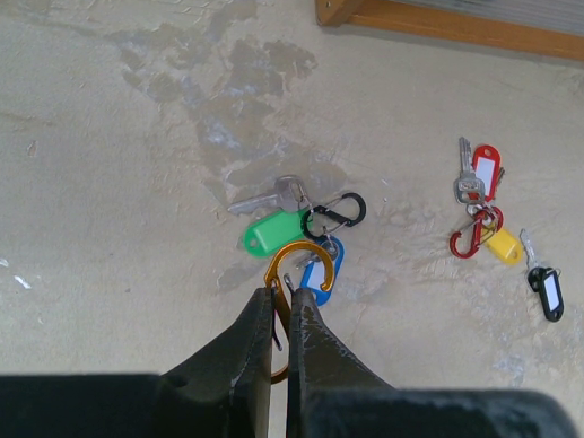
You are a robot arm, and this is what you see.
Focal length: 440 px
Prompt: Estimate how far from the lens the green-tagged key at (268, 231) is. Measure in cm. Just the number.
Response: 28.4

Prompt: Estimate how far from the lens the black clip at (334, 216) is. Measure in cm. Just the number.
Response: 29.7

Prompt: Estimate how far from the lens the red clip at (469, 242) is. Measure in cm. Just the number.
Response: 33.8

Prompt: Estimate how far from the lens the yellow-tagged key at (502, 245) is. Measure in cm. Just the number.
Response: 34.4

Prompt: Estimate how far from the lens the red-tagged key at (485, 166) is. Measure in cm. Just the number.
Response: 34.4

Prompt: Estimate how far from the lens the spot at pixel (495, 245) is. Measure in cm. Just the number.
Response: 34.2

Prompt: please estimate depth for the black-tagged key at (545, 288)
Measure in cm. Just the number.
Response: 34.8

